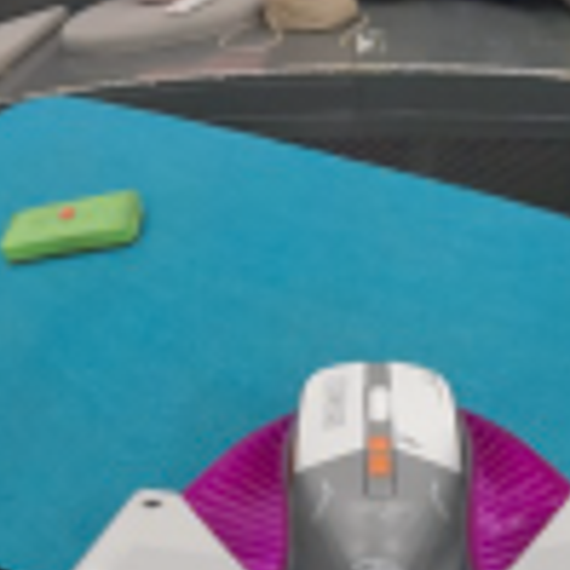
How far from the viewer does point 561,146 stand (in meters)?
0.588

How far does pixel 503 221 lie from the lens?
0.323 metres

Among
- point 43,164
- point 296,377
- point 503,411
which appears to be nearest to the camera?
point 503,411

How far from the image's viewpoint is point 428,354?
0.815ft

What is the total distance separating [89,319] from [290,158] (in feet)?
0.715

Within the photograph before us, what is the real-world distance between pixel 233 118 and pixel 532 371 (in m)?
0.503

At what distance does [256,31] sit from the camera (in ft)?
2.370

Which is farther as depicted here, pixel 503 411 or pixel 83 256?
pixel 83 256

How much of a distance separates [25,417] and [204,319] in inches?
4.72

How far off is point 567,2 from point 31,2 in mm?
1309

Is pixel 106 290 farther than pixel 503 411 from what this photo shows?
Yes

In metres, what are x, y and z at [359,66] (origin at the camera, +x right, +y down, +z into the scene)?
(0.086, -0.269, 0.576)

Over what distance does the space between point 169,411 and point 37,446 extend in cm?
7.7

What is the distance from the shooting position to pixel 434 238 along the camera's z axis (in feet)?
1.038

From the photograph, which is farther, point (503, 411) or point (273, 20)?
point (273, 20)

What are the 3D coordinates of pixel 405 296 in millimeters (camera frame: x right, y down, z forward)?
(68, 7, 281)

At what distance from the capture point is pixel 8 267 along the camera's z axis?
1.099ft

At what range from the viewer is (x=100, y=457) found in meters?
0.222

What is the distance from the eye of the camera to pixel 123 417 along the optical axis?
239 mm

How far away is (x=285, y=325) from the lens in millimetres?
274

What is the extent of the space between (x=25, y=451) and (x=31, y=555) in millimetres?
59

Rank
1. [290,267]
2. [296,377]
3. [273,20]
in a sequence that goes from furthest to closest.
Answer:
[273,20] → [290,267] → [296,377]

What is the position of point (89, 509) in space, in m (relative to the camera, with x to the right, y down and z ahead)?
(-0.094, 0.104, 0.202)
